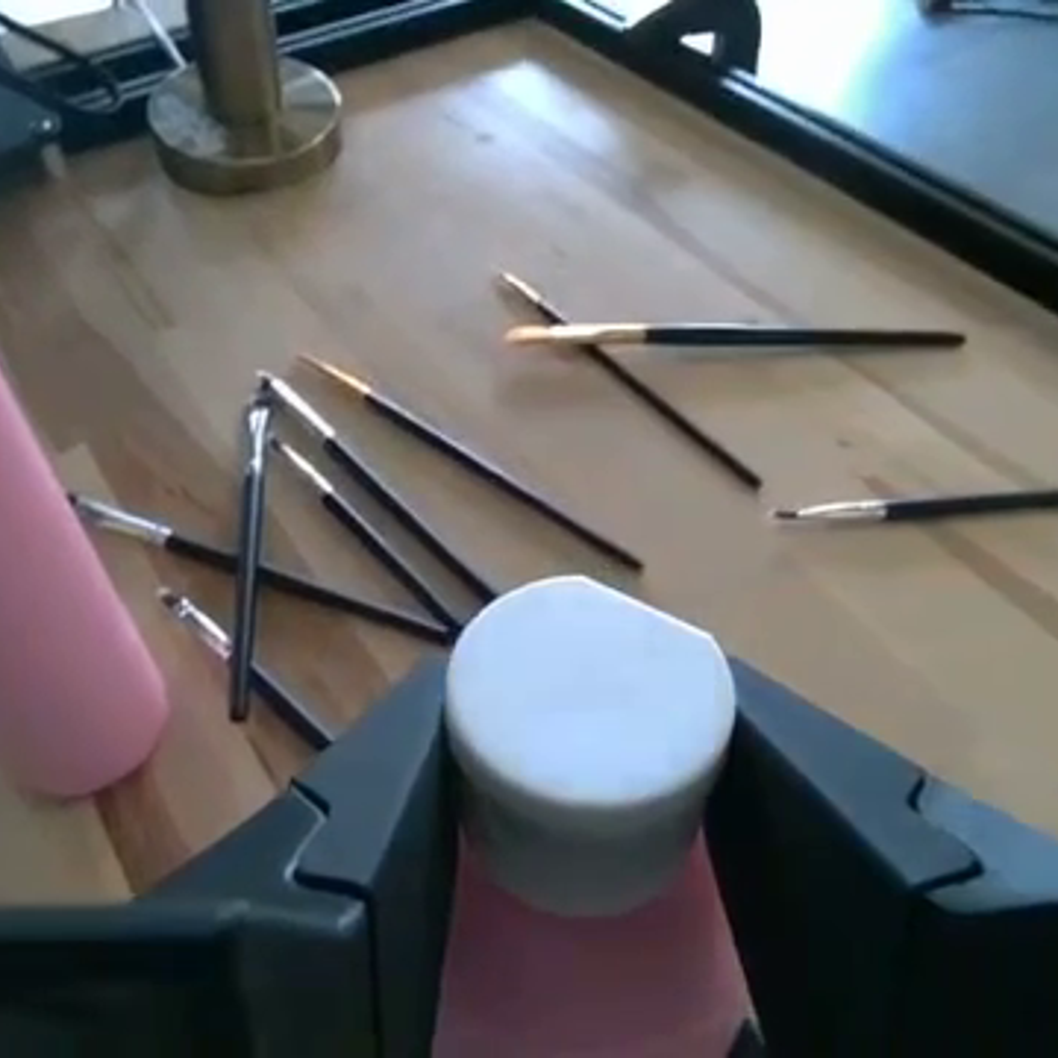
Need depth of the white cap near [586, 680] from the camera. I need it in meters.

0.087 meters.

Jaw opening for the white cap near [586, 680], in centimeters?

2.4 centimeters.

